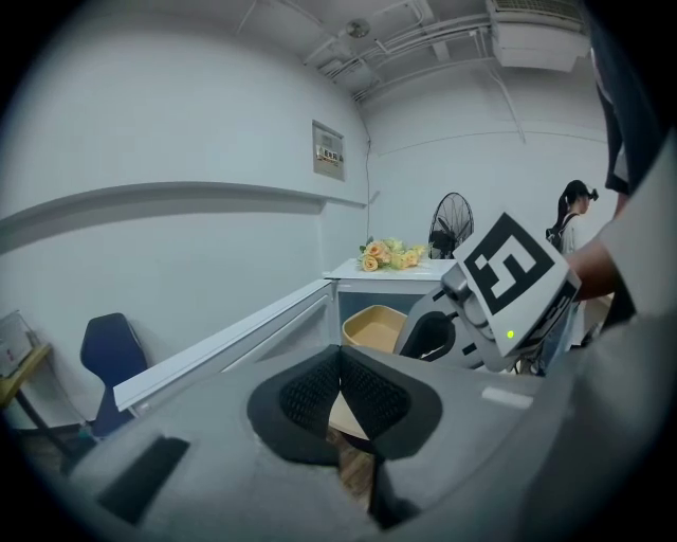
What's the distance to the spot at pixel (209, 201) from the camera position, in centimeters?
Roughly 84.9 centimeters from the viewpoint.
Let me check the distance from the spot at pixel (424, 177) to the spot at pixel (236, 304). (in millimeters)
That's roughly 2151 millimeters.
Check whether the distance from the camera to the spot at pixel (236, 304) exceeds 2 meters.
no
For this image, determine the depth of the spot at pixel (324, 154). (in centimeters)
It's 135.6 centimeters away.
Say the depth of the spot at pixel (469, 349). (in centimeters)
Its depth is about 10.5 centimeters.
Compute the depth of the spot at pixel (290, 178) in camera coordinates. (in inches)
The spot at pixel (290, 178) sits about 44.1 inches away.
